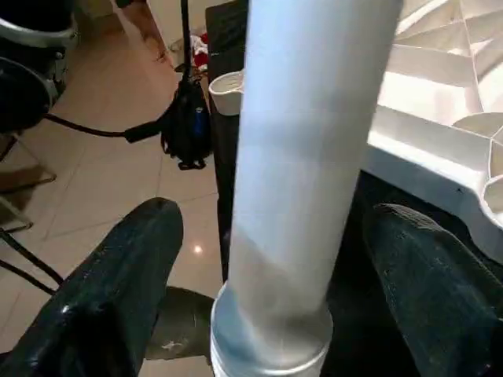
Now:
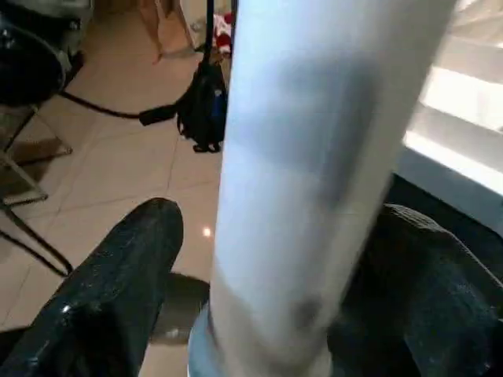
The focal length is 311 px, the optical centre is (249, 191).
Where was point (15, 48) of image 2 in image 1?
[5, 78]
